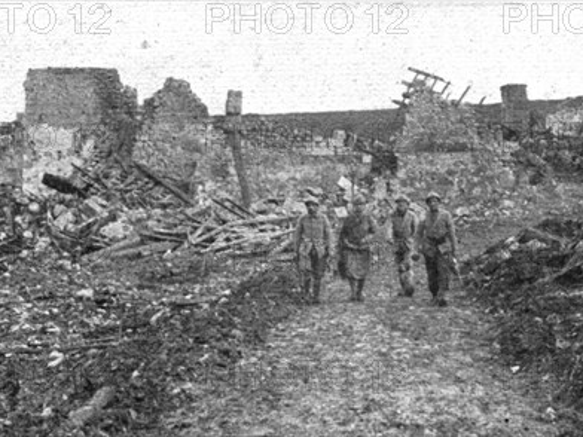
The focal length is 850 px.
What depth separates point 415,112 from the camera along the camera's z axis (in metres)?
20.2

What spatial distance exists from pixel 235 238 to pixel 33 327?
647 centimetres

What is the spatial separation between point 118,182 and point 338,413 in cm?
1510

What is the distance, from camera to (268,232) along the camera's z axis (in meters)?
15.7

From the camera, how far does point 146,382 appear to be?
252 inches

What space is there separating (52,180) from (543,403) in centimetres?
1569

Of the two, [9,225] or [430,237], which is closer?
[430,237]

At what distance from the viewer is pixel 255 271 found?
43.2 feet

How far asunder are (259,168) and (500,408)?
593 inches

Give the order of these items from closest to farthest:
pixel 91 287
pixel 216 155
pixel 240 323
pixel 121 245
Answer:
pixel 240 323
pixel 91 287
pixel 121 245
pixel 216 155

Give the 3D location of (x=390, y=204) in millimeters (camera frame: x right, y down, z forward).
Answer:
(2275, -325, 19482)

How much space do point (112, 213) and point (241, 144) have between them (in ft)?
14.0

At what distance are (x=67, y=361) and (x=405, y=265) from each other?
418 centimetres

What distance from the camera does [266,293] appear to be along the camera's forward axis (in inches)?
404

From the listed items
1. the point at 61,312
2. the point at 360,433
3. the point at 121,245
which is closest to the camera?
the point at 360,433

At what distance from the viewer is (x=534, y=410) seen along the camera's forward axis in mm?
5592

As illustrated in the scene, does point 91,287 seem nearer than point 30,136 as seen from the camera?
Yes

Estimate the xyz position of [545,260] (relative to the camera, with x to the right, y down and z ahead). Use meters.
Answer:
(3.03, 0.51, 10.00)

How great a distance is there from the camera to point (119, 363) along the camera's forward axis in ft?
23.8

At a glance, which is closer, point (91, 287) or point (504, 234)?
point (91, 287)

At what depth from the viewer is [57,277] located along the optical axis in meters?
12.9

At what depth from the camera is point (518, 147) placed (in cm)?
2064

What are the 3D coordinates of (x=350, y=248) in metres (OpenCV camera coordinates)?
(0.70, 0.36, 10.09)
